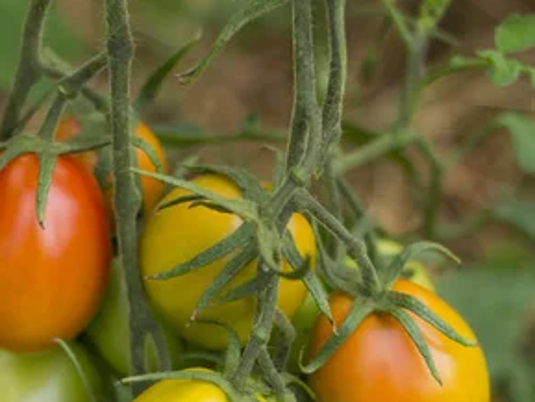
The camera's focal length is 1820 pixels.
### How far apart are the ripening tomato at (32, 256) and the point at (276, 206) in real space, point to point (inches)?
3.5

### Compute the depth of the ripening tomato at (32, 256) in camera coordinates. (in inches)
21.8

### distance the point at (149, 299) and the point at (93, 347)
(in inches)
1.7

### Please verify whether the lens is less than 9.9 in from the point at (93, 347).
No

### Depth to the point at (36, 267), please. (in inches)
21.9

